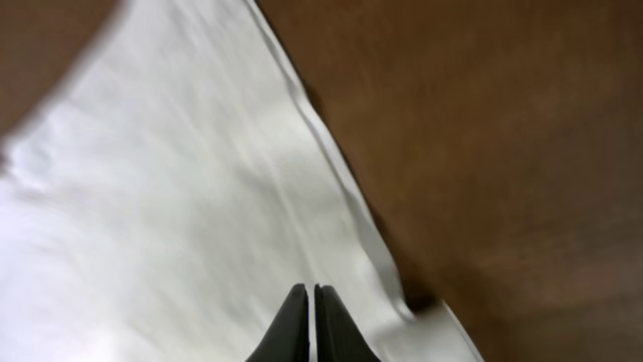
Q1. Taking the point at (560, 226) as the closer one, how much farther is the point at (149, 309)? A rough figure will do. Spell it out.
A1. seven centimetres

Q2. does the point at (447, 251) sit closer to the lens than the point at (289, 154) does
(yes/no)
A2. yes

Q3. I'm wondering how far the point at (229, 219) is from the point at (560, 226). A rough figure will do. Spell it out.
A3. thirteen centimetres

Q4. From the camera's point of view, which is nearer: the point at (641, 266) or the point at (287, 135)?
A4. the point at (641, 266)

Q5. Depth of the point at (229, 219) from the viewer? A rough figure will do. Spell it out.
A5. fifteen centimetres

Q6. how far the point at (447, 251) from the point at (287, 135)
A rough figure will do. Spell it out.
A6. eight centimetres

